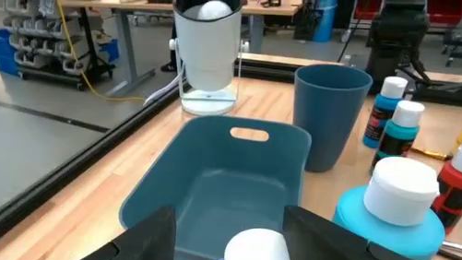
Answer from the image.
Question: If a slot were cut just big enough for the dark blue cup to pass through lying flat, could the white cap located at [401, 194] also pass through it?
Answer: yes

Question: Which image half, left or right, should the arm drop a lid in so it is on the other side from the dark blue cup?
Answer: left

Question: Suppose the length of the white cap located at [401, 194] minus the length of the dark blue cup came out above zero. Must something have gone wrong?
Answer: yes

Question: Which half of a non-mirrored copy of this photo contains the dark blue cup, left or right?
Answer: right

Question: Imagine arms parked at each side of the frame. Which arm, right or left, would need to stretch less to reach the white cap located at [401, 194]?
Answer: right

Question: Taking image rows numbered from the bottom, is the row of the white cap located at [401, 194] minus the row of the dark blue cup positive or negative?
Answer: negative

